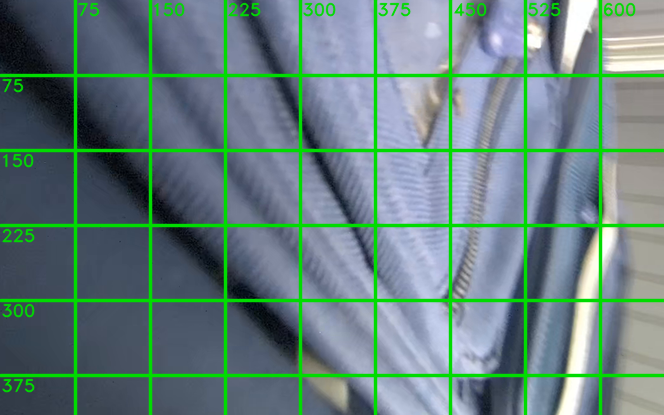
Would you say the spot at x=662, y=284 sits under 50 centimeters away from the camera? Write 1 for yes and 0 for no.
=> 0
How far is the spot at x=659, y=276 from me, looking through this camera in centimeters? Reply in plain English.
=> That's 62.8 centimeters.
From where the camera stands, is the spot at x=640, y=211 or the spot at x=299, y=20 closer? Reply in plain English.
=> The spot at x=299, y=20 is in front.
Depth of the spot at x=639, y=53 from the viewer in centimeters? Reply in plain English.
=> 67.5 centimeters, roughly.
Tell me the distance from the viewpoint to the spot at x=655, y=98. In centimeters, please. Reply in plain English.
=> Depth: 66.3 centimeters.
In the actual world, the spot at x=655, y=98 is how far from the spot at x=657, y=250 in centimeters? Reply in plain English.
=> Around 23.2 centimeters, point to point.
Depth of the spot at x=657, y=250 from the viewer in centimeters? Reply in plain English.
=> I'd estimate 63.4 centimeters.
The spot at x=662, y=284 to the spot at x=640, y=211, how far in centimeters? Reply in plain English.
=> I get 10.7 centimeters.
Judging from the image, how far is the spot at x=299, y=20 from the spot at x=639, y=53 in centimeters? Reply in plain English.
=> Just about 83.8 centimeters.
